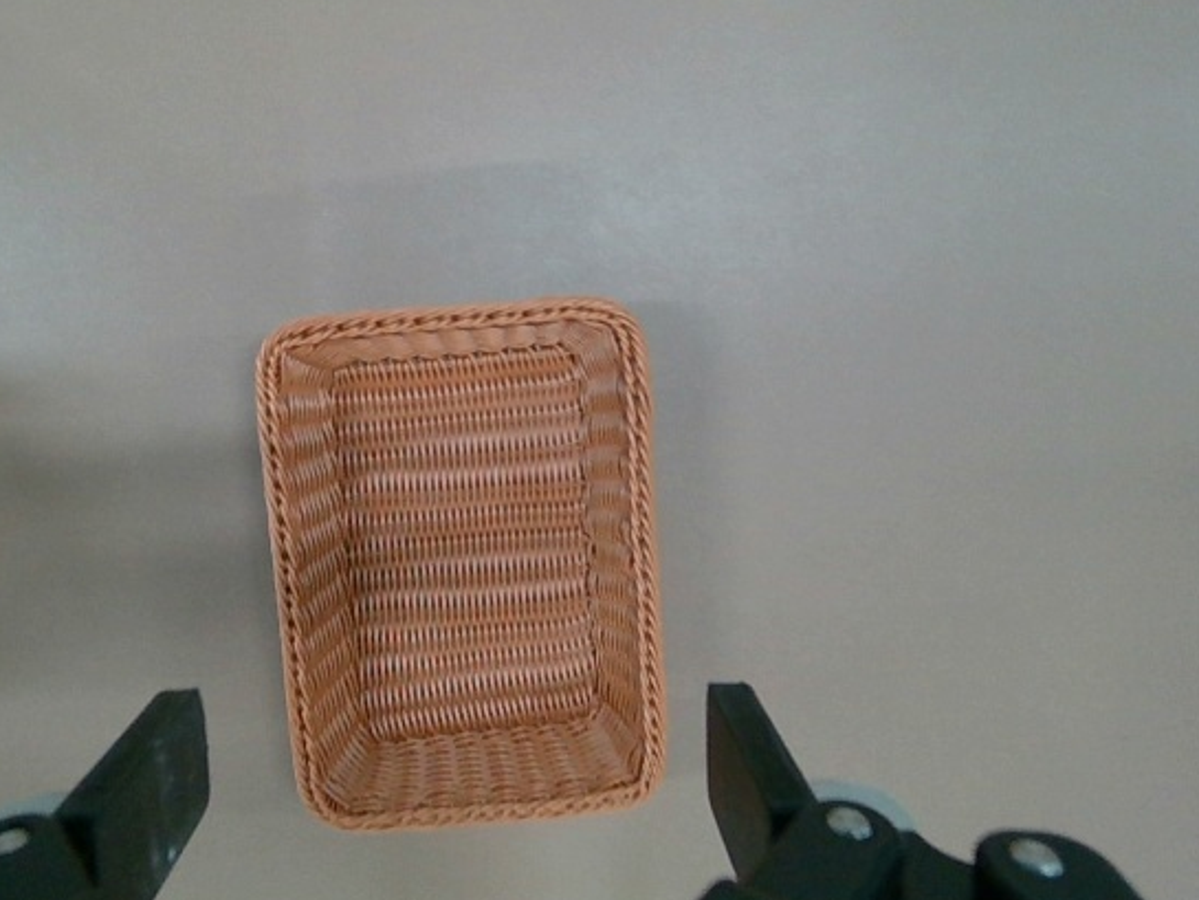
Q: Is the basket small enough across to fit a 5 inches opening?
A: no
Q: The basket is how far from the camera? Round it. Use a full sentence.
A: The basket sits 23 inches from the camera.
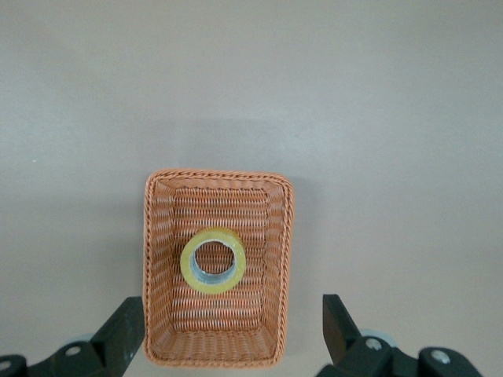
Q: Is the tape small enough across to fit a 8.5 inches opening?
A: yes
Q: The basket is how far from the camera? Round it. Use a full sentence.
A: The basket sits 23 inches from the camera.
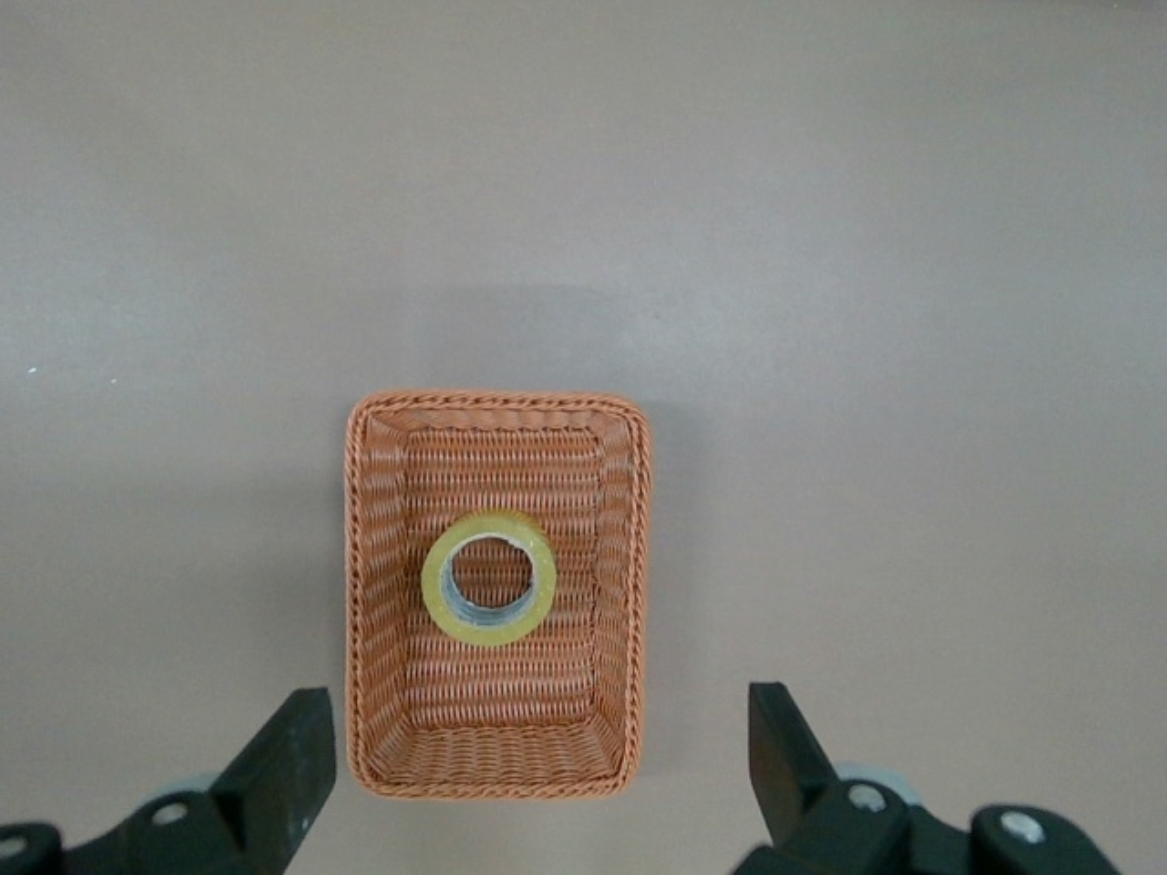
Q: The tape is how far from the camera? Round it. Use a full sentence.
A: The tape sits 23 inches from the camera.
